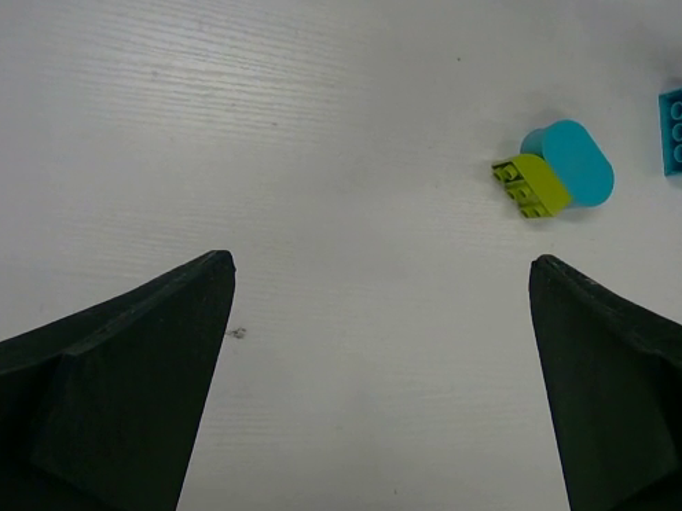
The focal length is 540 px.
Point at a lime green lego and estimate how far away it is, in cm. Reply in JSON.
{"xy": [530, 180], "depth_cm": 34.2}
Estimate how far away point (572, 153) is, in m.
0.35
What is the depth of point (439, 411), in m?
0.35
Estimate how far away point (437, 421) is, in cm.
34.8
